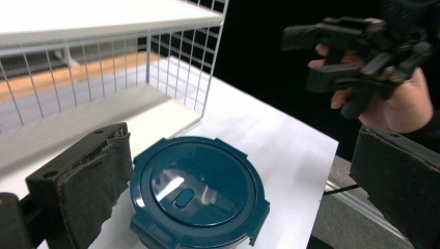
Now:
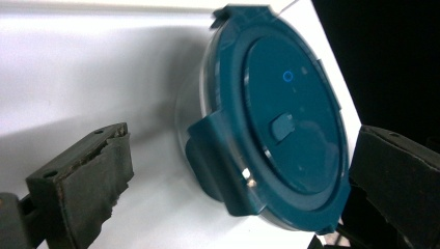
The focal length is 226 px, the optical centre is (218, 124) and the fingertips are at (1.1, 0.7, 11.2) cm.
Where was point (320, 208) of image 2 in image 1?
[238, 227]
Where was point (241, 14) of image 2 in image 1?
[144, 155]
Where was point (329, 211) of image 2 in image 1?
[242, 226]
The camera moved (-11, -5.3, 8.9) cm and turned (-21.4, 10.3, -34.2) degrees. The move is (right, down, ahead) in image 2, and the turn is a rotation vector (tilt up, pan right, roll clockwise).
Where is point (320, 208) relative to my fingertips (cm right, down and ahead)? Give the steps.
Same point in image 1: (238, 227)
Lens distortion: small
Without the rotation = (238, 227) rotated by (21.4, -10.3, 34.2) degrees = (166, 124)
Parallax in x = 166 − 320 = -154 px
Pixels from centre = 166 − 218 = -52 px
Depth = (focal length × move right − pixels from centre × move ahead) ÷ parallax = (226 × (-11) − (-52) × 8.9) ÷ (-154) = (-2486 − (-462.8)) ÷ (-154) = -2023.2 ÷ (-154) = 13.1 cm
Right of the camera = (x − centre x) × depth ÷ focal length = (320 − 218) × 13.1 ÷ 226 = 5.9 cm
Down from the camera = (y − centre y) × depth ÷ focal length = (208 − 124) × 13.1 ÷ 226 = 4.9 cm
From the fingertips = (right, down, depth) − fingertips = (5.9, 4.9, 13.1) − (1.1, 0.7, 11.2) = (4.8, 4.2, 1.9) cm
Between the fingers? no
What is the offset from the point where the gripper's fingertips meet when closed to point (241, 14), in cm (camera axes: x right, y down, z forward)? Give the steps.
Same point in image 1: (144, 155)
Lens distortion: small
Without the rotation = (144, 155) rotated by (21.4, -10.3, 34.2) degrees = (113, 5)
Parallax in x = 113 − 241 = -128 px
Pixels from centre = 113 − 218 = -105 px
Depth = (focal length × move right − pixels from centre × move ahead) ÷ parallax = (226 × (-11) − (-105) × 8.9) ÷ (-128) = (-2486 − (-934.5)) ÷ (-128) = -1551.5 ÷ (-128) = 12.1 cm
Right of the camera = (x − centre x) × depth ÷ focal length = (241 − 218) × 12.1 ÷ 226 = 1.2 cm
Down from the camera = (y − centre y) × depth ÷ focal length = (14 − 124) × 12.1 ÷ 226 = -5.9 cm
From the fingertips = (right, down, depth) − fingertips = (1.2, -5.9, 12.1) − (1.1, 0.7, 11.2) = (0.1, -6.6, 0.9) cm
Between the fingers? no
